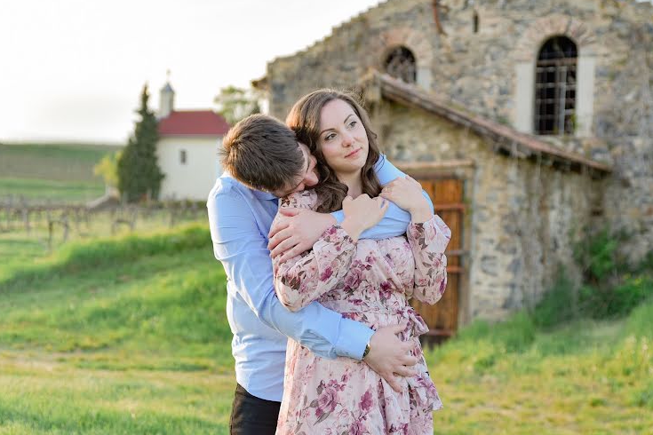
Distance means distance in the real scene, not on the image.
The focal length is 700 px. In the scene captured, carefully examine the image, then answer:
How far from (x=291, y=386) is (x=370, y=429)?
27cm

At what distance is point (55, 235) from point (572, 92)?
10.8m

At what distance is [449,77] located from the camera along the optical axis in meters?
11.6

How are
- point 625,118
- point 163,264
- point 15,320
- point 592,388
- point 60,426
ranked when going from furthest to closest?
point 163,264, point 625,118, point 15,320, point 592,388, point 60,426

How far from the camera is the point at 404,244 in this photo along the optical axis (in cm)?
222

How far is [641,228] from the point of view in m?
10.9

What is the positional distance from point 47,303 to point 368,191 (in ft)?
27.9

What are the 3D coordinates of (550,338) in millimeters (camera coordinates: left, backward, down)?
(-2672, -8310, 1448)

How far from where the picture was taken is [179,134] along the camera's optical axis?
35713 mm

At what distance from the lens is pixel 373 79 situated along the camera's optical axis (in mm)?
8916

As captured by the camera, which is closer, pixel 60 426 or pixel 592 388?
pixel 60 426

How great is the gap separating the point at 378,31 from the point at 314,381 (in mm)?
10635

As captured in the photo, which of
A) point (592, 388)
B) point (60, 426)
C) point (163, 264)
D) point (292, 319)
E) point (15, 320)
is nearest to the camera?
point (292, 319)

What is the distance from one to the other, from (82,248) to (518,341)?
25.4ft

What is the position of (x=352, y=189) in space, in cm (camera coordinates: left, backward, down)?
(-9, -240, -10)

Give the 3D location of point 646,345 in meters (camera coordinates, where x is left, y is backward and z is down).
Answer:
(-3.29, -7.12, 1.32)

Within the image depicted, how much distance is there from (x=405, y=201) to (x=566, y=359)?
5867mm

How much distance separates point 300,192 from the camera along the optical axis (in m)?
2.23

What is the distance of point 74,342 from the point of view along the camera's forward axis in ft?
28.0

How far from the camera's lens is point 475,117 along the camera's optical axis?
29.0ft

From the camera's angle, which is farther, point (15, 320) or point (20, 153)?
point (20, 153)

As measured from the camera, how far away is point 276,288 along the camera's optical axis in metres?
2.06
